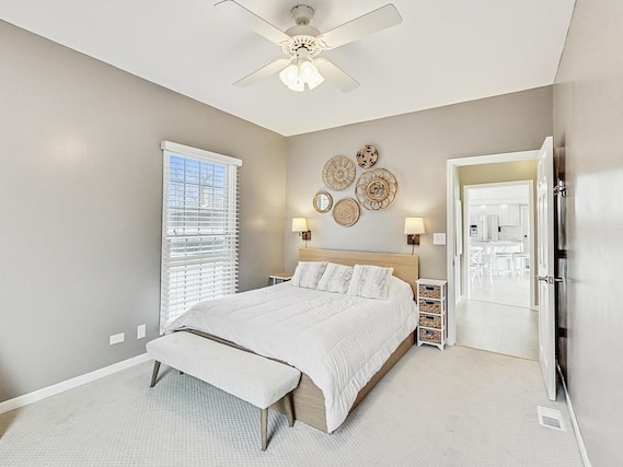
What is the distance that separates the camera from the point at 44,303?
96.3 inches

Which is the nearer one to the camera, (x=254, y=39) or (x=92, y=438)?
(x=92, y=438)

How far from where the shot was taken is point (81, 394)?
2.51 m

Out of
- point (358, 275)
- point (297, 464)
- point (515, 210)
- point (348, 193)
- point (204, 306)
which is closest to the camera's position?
point (297, 464)

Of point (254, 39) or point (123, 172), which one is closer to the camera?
point (254, 39)

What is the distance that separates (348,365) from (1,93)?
314cm

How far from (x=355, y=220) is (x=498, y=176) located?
119 inches

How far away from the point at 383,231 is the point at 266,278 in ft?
5.88

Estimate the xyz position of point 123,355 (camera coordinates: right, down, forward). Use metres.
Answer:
(-1.77, 1.15, 2.97)

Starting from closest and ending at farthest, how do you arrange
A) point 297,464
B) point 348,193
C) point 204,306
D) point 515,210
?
point 297,464, point 204,306, point 348,193, point 515,210

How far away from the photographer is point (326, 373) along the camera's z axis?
2077 millimetres

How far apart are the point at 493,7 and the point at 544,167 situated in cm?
131

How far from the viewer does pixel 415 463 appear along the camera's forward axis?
73.7 inches

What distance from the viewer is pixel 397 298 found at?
11.4 feet

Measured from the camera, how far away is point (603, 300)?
61.2 inches

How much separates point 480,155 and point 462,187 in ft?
8.33

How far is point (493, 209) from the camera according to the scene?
1183 centimetres

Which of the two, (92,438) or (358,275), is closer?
(92,438)

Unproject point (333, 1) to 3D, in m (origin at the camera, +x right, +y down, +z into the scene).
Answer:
(0.13, -1.46, 2.05)

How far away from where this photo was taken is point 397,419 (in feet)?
7.51

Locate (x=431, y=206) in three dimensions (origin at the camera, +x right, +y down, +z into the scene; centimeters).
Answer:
(143, -33, 394)

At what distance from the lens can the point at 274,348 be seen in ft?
7.69

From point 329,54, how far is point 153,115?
1.82m
